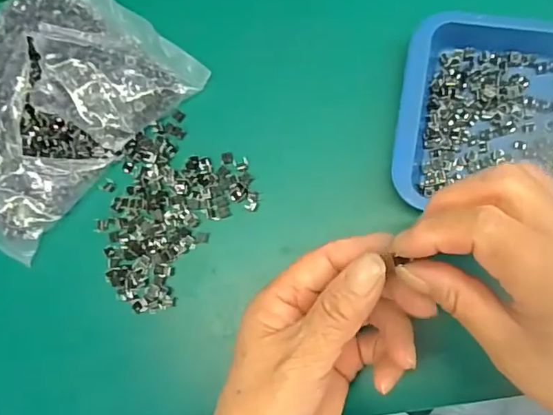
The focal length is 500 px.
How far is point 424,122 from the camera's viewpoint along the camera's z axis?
0.988ft

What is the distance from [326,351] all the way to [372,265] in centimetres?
4.2

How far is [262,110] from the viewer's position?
413 millimetres

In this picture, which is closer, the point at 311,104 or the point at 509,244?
the point at 509,244

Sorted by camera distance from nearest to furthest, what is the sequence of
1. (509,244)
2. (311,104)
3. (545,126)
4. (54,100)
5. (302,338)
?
(509,244) → (302,338) → (545,126) → (54,100) → (311,104)

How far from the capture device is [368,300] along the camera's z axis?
21.0 cm

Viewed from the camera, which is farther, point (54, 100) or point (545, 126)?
point (54, 100)

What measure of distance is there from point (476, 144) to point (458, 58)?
5.5 cm

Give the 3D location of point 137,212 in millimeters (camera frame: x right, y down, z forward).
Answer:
(-84, 5, 333)

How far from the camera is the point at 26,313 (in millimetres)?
1398

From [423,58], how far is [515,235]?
15.3cm

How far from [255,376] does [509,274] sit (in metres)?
0.112

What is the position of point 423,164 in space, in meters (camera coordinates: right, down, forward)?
(0.091, -0.026, 0.301)

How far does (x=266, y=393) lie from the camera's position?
0.683 ft

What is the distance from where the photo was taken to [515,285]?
173 millimetres

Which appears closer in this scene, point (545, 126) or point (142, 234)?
point (545, 126)

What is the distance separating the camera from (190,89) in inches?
13.36

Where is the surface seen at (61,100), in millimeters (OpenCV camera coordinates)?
(-122, -60, 322)

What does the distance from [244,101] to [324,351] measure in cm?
24.7

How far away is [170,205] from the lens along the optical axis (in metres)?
0.329

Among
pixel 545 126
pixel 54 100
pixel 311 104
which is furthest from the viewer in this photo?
pixel 311 104

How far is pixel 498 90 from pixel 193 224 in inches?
8.03

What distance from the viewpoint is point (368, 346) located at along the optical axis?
0.849 ft
